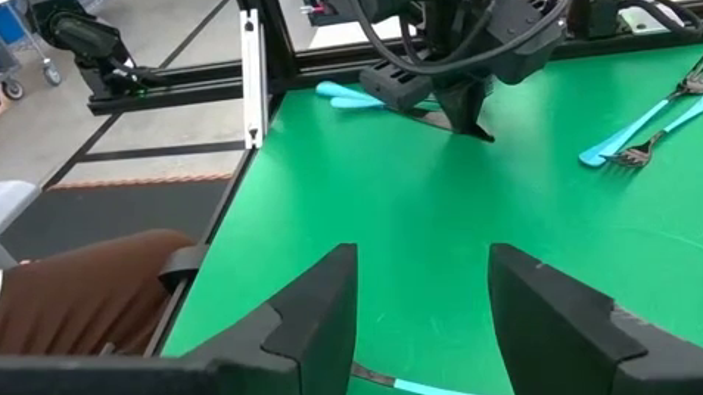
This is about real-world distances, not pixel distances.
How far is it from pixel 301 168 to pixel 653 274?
30.3 cm

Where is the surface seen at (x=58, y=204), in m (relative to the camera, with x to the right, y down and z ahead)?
(-1.223, 0.025, 2.059)

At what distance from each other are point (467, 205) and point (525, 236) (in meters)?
0.05

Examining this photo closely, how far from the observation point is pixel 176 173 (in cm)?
203.6

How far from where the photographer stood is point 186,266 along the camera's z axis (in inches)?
15.50

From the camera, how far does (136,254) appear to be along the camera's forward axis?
2.155ft

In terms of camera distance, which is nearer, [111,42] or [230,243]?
[230,243]

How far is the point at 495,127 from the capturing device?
442 millimetres

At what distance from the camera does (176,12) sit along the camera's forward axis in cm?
358.8

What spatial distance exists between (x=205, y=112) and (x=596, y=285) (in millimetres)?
2308

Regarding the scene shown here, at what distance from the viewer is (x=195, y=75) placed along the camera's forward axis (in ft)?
2.09

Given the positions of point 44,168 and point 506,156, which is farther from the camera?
point 44,168

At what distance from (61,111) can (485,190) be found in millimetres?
3043

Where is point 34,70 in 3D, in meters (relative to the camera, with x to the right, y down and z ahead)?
(-2.220, -0.900, 3.422)

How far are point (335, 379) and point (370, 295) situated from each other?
261 millimetres

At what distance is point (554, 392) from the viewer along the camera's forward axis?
73mm

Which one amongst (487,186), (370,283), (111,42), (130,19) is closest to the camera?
(370,283)

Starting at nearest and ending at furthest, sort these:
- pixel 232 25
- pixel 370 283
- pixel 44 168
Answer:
1. pixel 370 283
2. pixel 44 168
3. pixel 232 25

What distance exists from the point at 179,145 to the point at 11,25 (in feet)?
5.71

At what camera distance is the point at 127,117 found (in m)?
2.55

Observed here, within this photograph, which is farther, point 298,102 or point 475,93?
point 298,102

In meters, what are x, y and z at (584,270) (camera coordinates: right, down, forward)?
(0.154, 0.048, 0.308)

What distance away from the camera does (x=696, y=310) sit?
27.1 cm
